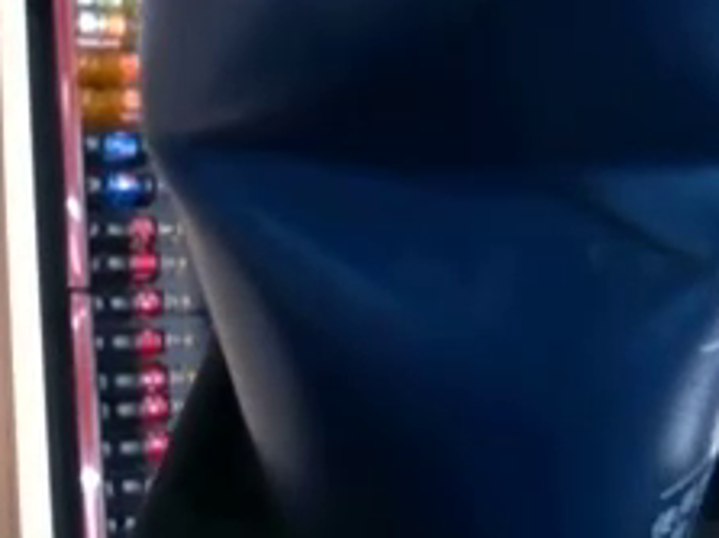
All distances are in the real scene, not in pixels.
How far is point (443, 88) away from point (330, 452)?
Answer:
Just about 2.2 centimetres.
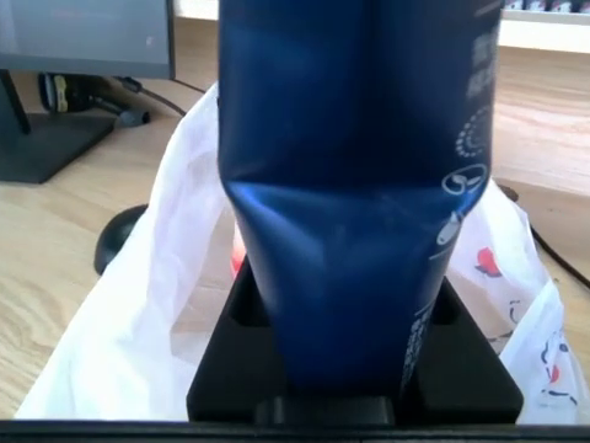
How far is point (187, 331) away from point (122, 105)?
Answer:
Just about 49.5 centimetres.
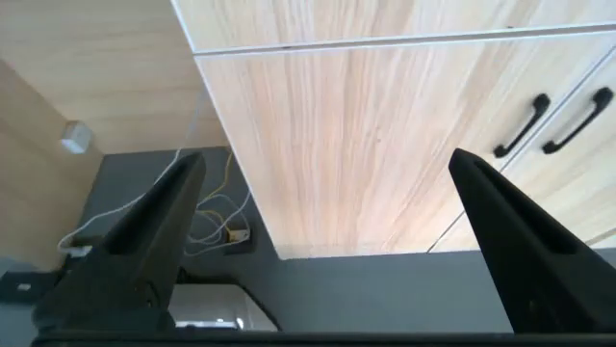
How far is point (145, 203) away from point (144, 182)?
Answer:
Just about 127.9 centimetres.
